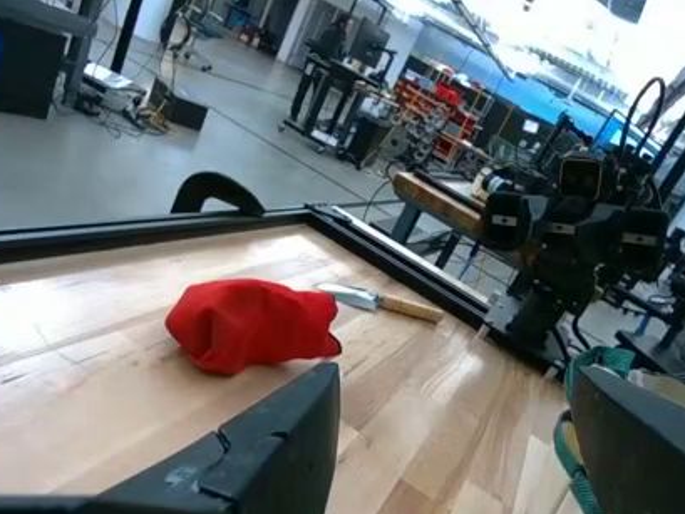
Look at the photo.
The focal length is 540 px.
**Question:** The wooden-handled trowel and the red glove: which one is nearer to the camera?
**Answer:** Closer: the red glove

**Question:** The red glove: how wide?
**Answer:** About 0.07 m across.

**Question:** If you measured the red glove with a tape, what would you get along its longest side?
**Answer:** My estimate is 0.12 m.

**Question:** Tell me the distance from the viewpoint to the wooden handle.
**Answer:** Close to 0.65 m.

